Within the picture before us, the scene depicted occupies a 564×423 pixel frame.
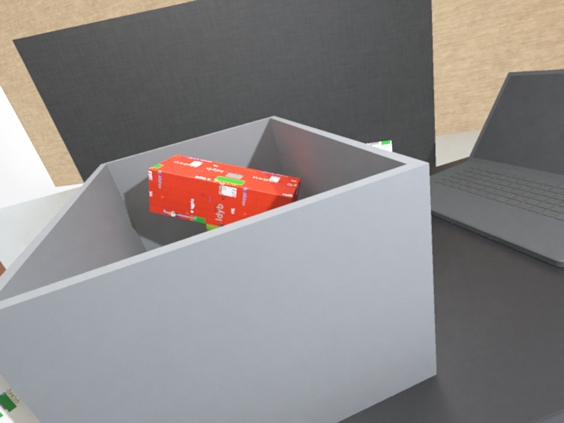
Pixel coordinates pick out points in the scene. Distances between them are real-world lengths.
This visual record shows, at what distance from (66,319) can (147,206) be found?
15.58 inches

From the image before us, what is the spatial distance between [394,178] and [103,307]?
20.6 cm

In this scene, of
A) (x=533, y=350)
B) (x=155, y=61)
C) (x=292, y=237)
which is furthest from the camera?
(x=155, y=61)

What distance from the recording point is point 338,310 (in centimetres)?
25.7

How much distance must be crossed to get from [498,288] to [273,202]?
0.300m

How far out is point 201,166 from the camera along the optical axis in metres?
0.494

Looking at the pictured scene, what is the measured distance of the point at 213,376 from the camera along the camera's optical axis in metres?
0.243

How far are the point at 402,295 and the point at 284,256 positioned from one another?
0.116 metres

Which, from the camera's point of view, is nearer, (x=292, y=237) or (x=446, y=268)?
(x=292, y=237)

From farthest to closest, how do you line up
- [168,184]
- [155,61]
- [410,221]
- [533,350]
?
[155,61] > [168,184] > [533,350] > [410,221]

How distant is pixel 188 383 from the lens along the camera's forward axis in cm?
23.8

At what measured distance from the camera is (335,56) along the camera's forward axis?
829 millimetres

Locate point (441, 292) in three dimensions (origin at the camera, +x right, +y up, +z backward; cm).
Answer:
(20.3, -10.4, -42.0)

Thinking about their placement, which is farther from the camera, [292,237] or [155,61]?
[155,61]

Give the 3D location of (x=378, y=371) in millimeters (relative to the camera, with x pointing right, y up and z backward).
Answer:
(87, -144, -297)

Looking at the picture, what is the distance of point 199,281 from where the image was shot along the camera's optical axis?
0.212 meters

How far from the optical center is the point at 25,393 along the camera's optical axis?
0.666ft

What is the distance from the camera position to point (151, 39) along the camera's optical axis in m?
0.726

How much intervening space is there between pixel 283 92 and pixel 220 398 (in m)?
0.731

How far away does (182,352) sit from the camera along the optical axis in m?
0.227

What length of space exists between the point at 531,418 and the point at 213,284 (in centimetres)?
28.6

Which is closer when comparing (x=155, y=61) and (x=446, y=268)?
(x=446, y=268)

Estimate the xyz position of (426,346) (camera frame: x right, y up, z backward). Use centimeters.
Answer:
(13.3, -12.5, -30.5)
